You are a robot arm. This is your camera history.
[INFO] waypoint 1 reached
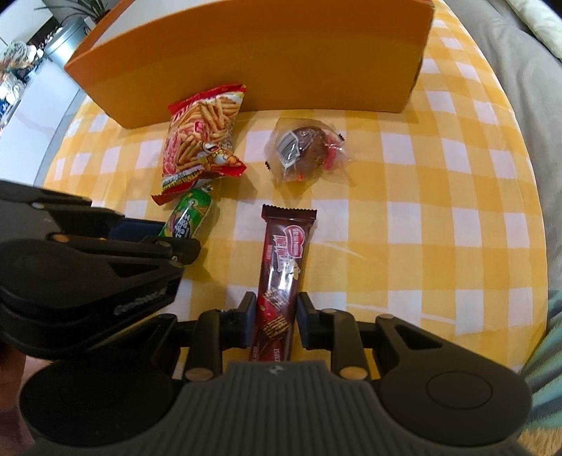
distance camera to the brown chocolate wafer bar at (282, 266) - 14.3 centimeters
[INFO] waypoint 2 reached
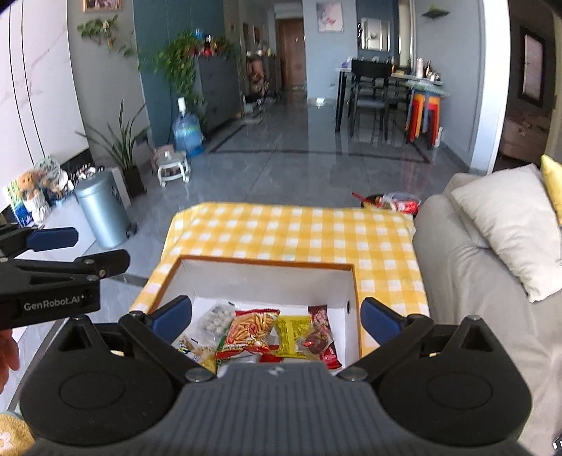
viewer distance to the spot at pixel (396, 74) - 229.3 centimeters
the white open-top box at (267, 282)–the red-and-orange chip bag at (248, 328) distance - 10.9 centimeters
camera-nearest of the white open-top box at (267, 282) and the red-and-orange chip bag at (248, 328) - The red-and-orange chip bag
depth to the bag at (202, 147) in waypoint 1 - 16.5 centimeters
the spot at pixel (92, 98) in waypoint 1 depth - 18.4 centimeters
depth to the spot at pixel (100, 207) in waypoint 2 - 116.0 centimeters
